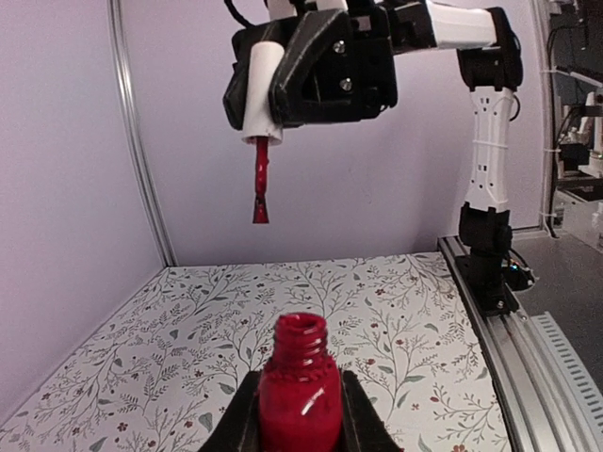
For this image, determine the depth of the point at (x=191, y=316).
582 mm
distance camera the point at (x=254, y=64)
125 mm
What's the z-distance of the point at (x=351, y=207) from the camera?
737 mm
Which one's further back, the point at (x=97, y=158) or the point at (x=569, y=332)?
The point at (x=97, y=158)
